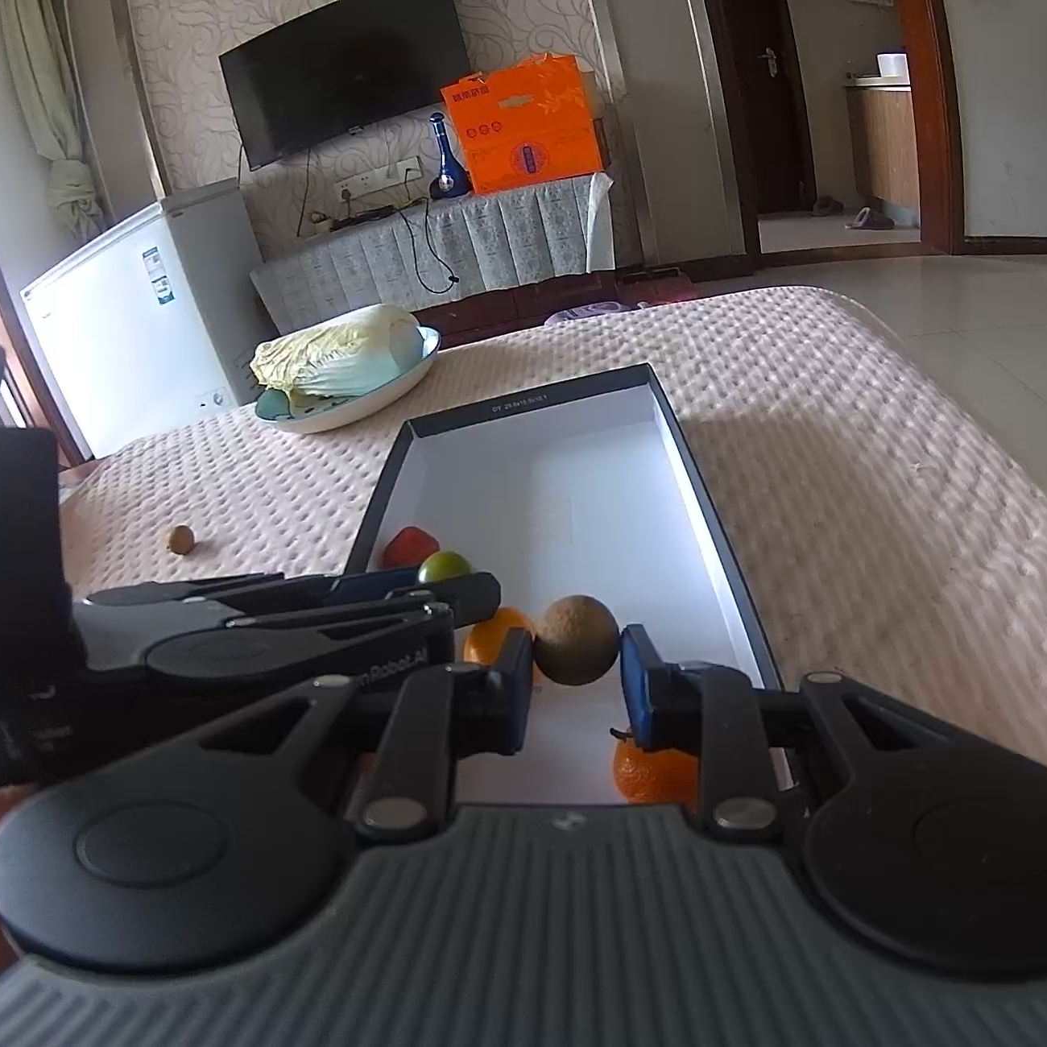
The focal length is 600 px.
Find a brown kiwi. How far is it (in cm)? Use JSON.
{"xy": [577, 638], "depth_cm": 13.6}
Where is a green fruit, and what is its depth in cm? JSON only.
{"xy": [443, 564], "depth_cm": 23.5}
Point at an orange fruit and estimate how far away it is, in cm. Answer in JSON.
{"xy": [663, 775], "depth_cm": 16.9}
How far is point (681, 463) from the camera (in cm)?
31.3
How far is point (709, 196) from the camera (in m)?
1.959
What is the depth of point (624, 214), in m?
1.986
